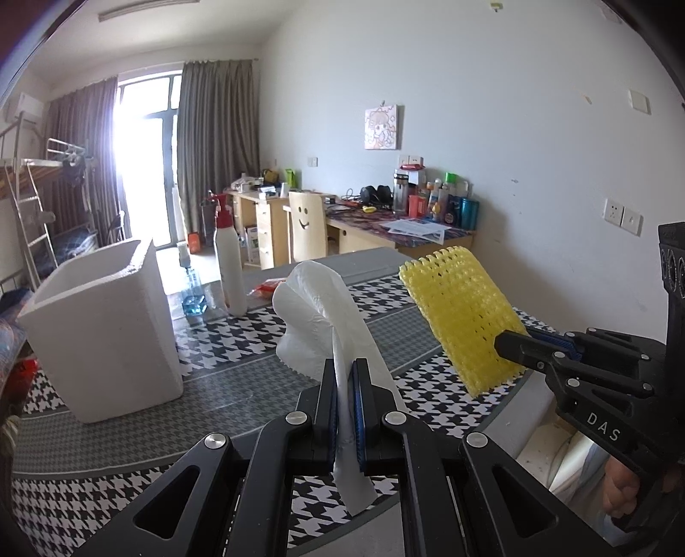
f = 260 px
In this photo, does the point at [330, 385] lie less than 7 centimetres from the point the shot was taken from?

No

In this photo, does the point at [283, 135] lie less than 200 centimetres from the point the shot was taken from?

No

In this photo, does the point at [228, 111] lie less than 100 centimetres from the point the shot was taken from?

No

In this photo, does the point at [244, 103] lie less than 700 centimetres from the point the shot was taken from?

Yes

